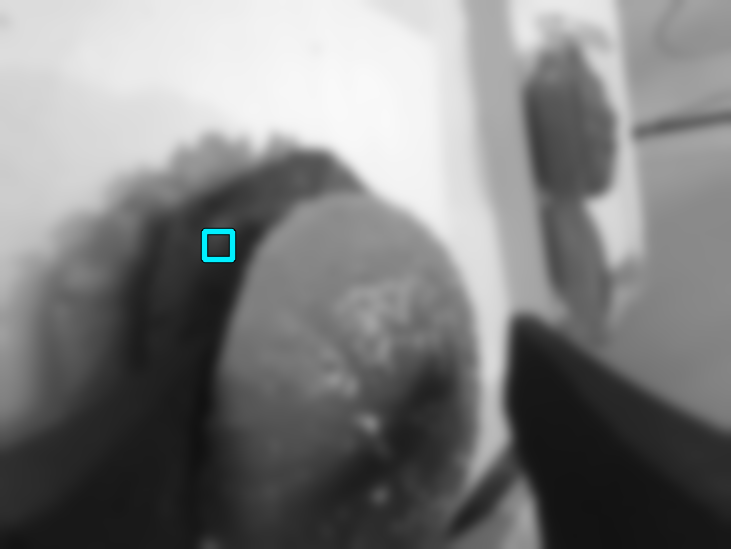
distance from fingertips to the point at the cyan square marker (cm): 4.5
